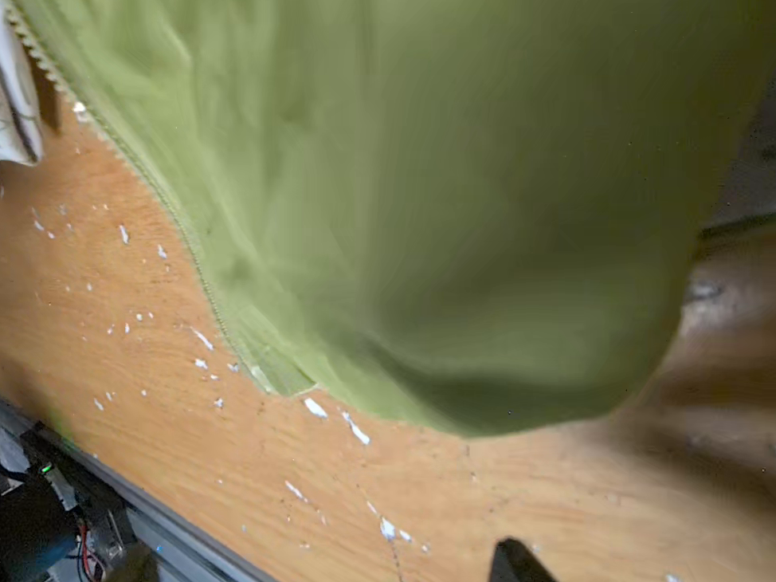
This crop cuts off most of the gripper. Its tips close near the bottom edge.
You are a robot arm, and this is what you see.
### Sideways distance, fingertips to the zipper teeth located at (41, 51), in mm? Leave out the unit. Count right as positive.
-81

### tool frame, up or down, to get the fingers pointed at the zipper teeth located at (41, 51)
up

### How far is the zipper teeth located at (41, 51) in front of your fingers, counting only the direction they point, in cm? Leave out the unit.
10.9

